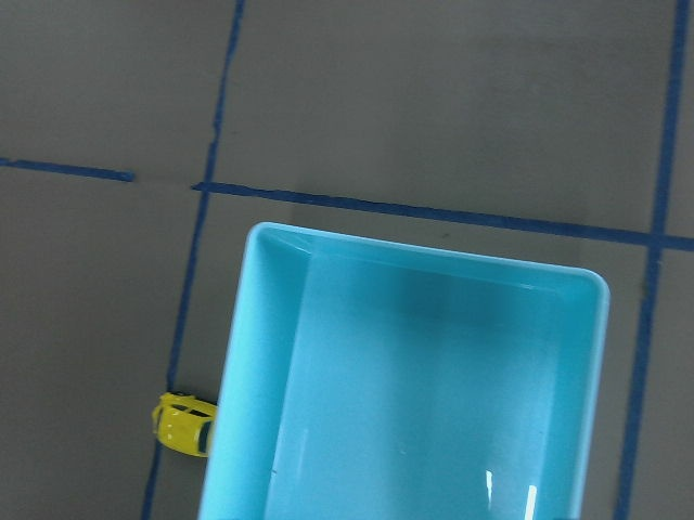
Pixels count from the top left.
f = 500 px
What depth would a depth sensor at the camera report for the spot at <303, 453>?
~0.450 meters

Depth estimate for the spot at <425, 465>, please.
~0.418 meters

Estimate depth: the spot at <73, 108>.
~0.575 meters

